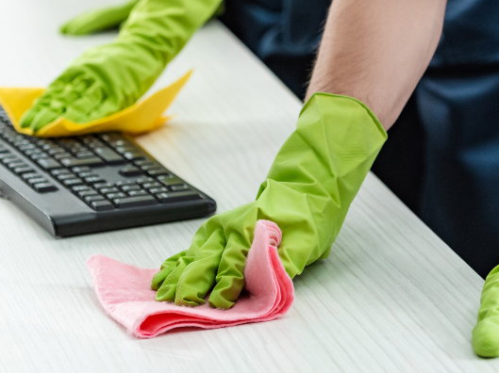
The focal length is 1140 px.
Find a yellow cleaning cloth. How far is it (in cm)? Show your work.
Position in the image: (113, 122)
Opposite edges: (2, 107), (168, 118)
Apparent size = sqrt((168 - 2)**2 + (118 - 107)**2) = 166 px
Real size ~ 23.2 cm
Depth = focal length * real size / apparent size = 1140 * 23.2 / 166 = 159.3 cm
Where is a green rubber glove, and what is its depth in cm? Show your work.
Position in the image: (283, 202)
Opposite edges: (176, 303), (373, 118)
Apparent size = sqrt((373 - 176)**2 + (303 - 118)**2) = 270 px
Real size ~ 29.2 cm
Depth = focal length * real size / apparent size = 1140 * 29.2 / 270 = 123.3 cm
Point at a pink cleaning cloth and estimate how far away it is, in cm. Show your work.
Position in the image: (168, 316)
Opposite edges: (101, 302), (289, 281)
Apparent size = sqrt((289 - 101)**2 + (302 - 281)**2) = 189 px
Real size ~ 18.7 cm
Depth = focal length * real size / apparent size = 1140 * 18.7 / 189 = 112.8 cm
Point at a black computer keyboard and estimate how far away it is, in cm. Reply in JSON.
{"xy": [69, 175], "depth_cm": 138.6}
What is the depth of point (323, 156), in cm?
128.4
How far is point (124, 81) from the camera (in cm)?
164.9
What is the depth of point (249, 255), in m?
1.134
